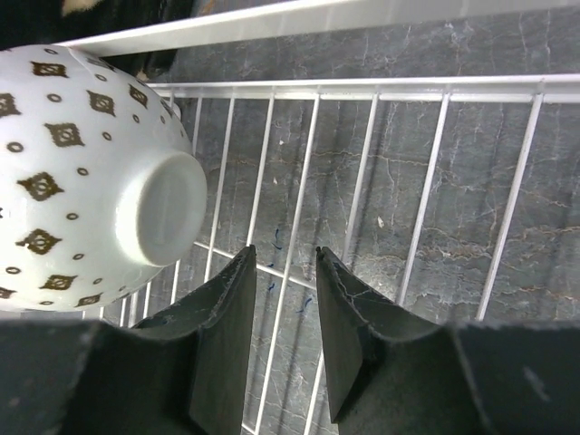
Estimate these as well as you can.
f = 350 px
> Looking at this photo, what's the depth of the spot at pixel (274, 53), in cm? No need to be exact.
22 centimetres.
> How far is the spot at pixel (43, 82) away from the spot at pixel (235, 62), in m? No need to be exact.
0.15 metres.
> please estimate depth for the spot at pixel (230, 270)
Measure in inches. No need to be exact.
4 inches.
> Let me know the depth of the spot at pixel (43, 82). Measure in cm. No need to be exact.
11 centimetres.
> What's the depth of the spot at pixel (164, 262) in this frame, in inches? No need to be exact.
5 inches.
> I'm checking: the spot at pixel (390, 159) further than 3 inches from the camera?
Yes.
